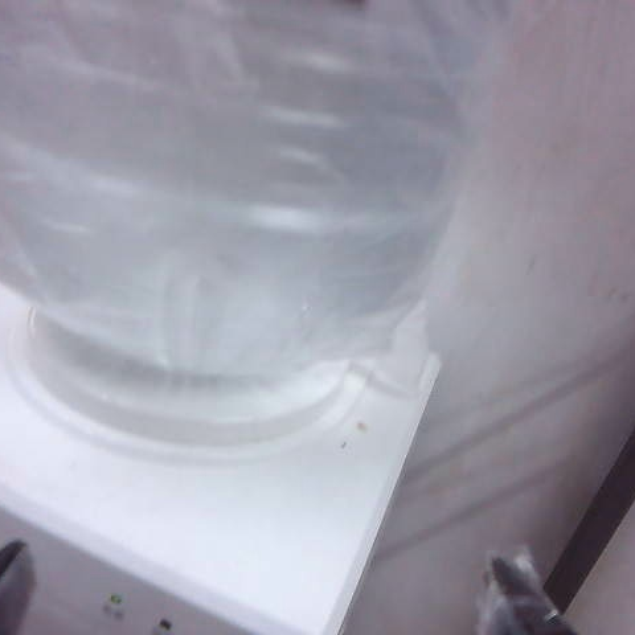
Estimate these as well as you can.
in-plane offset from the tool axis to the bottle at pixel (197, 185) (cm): left by 3; up by 1
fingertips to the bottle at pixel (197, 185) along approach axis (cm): 14
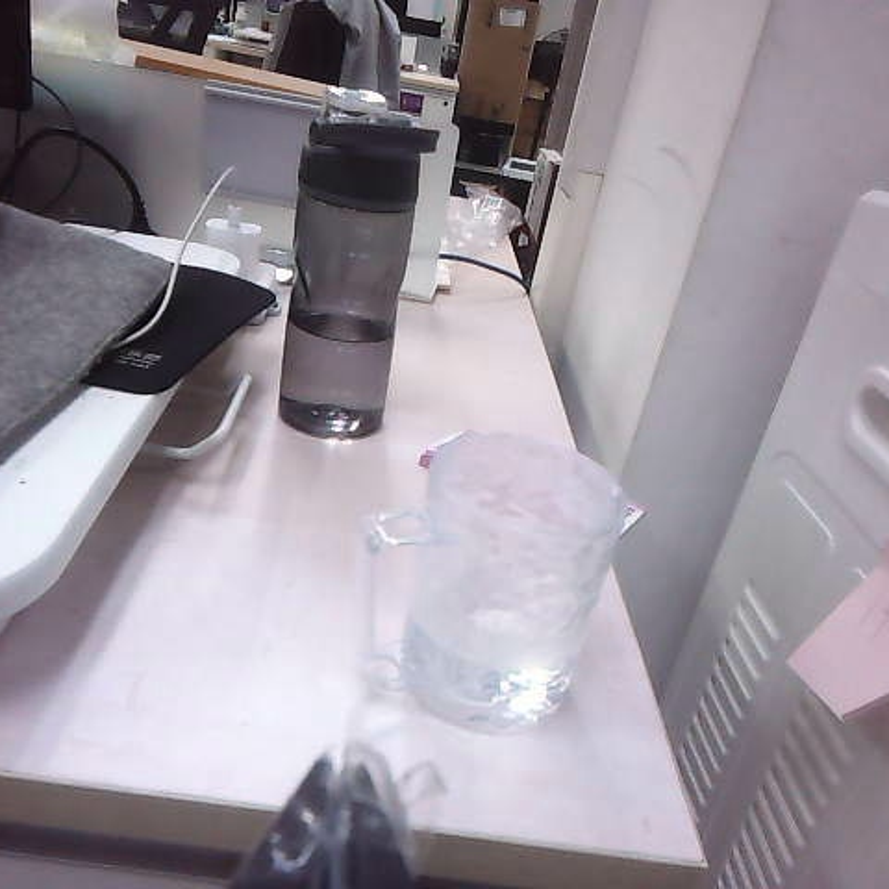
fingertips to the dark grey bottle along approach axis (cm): 40
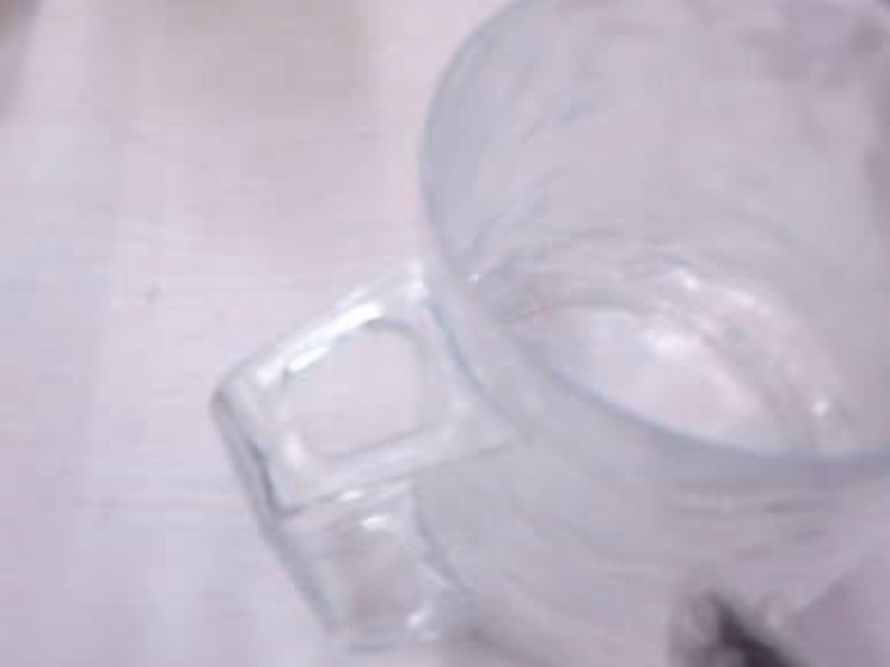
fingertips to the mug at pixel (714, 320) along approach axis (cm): 10
